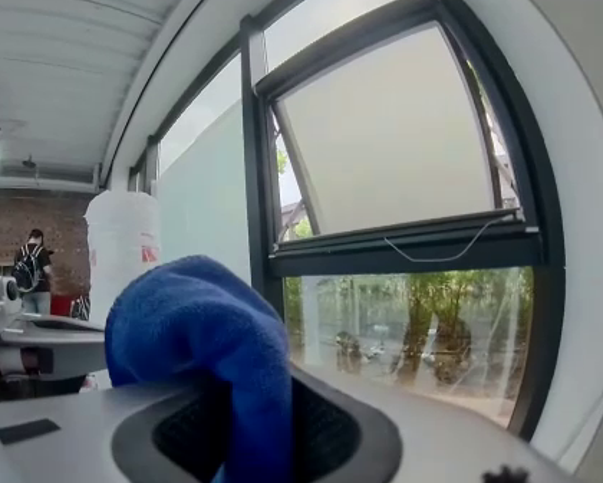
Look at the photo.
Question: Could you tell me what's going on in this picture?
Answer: A blue cloth is draped in a dark-rimmed opening on a grey surface, beside large dark-framed windows, with a person wearing a backpack in the background.

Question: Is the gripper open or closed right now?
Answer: I can't tell; no jaws are clearly visible.

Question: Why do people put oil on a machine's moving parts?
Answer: Oil reduces friction, so the parts move smoothly and wear out more slowly.

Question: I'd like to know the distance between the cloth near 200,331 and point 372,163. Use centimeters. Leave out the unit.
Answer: 76.5

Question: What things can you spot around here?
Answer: I can see a blue cloth, dark-framed windows, a white plastic-wrapped object, a brick wall, plants outside and a person with a backpack.

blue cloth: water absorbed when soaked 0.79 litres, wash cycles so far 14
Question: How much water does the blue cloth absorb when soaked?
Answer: 0.79 litres

